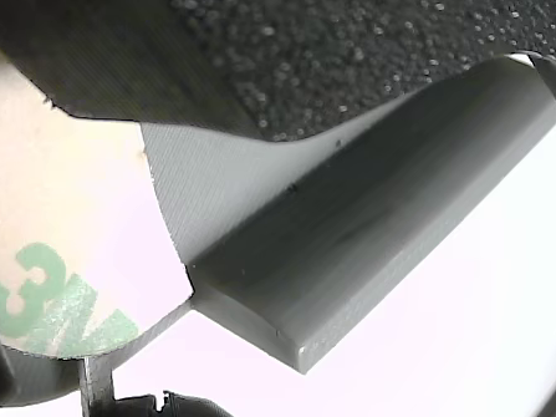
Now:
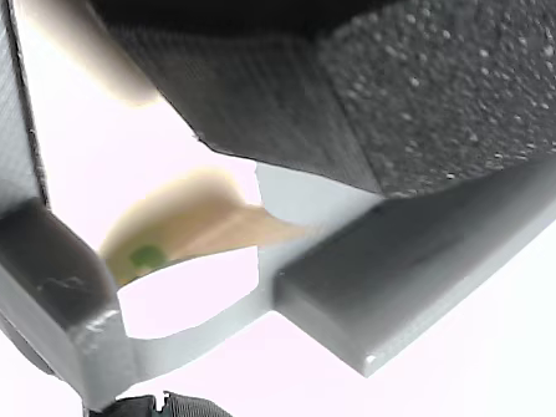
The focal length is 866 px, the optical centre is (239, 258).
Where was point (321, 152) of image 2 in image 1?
[180, 91]
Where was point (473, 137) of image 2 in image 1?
[358, 54]
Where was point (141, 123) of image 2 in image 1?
[1, 102]
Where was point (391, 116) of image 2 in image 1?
[247, 31]
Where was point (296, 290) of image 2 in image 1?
[211, 283]
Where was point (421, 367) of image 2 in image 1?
[385, 370]
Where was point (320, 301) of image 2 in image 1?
[237, 292]
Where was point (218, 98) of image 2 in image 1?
[54, 44]
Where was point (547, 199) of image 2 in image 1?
[487, 161]
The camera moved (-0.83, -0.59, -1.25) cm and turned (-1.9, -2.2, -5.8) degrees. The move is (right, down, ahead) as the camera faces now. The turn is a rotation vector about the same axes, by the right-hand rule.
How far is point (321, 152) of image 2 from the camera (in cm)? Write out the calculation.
Match in image 1: (180, 91)
Lens distortion: small
Without the rotation = (180, 91) rotated by (1.9, 2.2, 5.8) degrees = (232, 58)
Shift in y = 58 - 152 = -94 px
Pixels from centre = 58 - 258 = -200 px
Depth = (focal length × move down - pixels from centre × move ahead) / shift = (866 × (-0.59) - (-200) × (-1.25)) / (-94) = (-510.94 - 250) / (-94) = -760.94 / (-94) = 8.1 cm
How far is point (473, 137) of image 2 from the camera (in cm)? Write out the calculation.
Match in image 1: (358, 54)
Lens distortion: too large to triangulate
Depth by eye ≈ 7.7 cm
